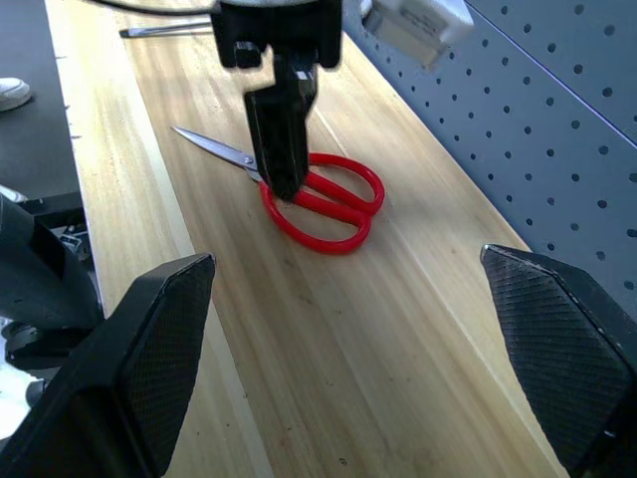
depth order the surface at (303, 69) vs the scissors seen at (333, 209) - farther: The scissors seen at (333, 209).
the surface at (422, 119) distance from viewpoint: 38.3 cm.
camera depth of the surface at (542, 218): 29.9 cm.
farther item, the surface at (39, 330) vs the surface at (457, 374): The surface at (39, 330).
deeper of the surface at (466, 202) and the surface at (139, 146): The surface at (466, 202).
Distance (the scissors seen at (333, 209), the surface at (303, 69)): 11.5 cm.
